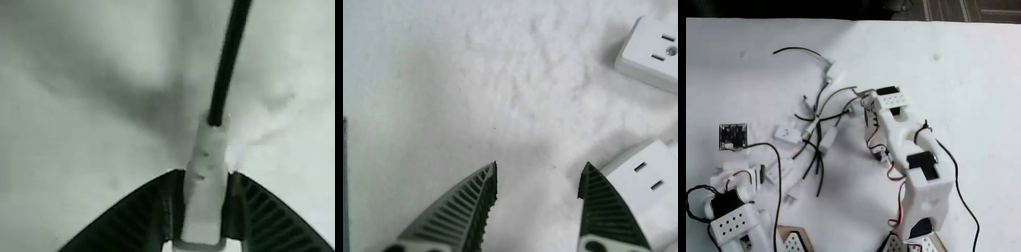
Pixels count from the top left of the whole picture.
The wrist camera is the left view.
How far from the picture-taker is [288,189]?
0.427ft

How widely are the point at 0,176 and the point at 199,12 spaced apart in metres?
0.093

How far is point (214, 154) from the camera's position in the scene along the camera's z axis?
0.107 meters

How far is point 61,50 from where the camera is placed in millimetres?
111

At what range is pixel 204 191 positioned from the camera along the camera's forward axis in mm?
114

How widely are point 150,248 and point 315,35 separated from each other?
0.061 metres

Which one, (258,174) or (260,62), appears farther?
(258,174)

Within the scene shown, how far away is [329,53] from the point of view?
3.78 inches

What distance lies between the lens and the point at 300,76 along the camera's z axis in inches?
4.01

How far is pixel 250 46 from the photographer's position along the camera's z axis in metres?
0.099

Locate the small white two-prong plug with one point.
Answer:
(203, 189)

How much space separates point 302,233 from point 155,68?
0.053m

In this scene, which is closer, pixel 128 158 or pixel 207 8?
pixel 207 8

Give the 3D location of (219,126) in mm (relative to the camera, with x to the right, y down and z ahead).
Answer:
(12, 0, 104)

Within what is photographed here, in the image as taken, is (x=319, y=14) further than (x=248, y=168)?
No

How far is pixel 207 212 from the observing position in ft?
0.384

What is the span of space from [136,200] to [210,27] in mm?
48

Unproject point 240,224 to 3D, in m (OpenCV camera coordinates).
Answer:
(0.019, 0.025, 0.113)
